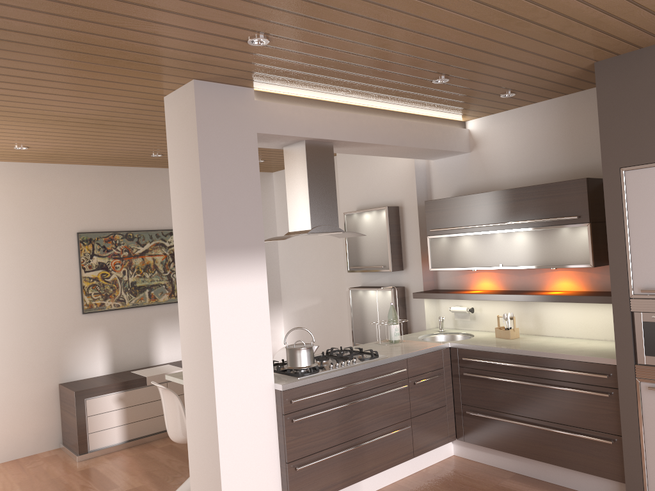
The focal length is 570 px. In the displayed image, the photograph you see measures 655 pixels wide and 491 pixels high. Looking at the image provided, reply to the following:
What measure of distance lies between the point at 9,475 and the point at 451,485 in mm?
3601

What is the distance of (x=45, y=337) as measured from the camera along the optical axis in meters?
5.33

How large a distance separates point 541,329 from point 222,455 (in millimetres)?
2615

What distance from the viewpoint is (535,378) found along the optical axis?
385 centimetres

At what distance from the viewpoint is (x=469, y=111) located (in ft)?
14.7

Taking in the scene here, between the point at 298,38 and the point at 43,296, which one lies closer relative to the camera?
the point at 298,38

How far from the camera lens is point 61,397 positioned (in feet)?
17.4

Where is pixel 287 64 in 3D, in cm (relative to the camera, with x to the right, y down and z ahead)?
(-22, -97, 306)

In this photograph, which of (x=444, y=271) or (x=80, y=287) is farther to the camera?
(x=80, y=287)

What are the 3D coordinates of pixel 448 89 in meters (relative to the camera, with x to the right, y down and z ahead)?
(0.80, -1.04, 3.77)

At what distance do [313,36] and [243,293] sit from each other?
149 cm

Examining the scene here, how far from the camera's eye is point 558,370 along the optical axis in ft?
12.1

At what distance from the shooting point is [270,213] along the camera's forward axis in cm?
703

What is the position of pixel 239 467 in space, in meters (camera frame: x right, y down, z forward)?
(-0.50, 1.27, 3.26)

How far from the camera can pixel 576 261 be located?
3852 mm

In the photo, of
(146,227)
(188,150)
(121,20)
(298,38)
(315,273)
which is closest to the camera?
(121,20)

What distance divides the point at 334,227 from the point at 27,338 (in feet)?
10.7

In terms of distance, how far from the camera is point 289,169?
3.93 meters

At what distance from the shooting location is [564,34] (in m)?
2.89

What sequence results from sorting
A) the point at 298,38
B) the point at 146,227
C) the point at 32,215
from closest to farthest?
the point at 298,38 < the point at 32,215 < the point at 146,227

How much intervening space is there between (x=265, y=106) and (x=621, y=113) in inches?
82.8

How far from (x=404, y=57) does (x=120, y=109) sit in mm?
1887

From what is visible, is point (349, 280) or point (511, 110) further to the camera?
point (349, 280)
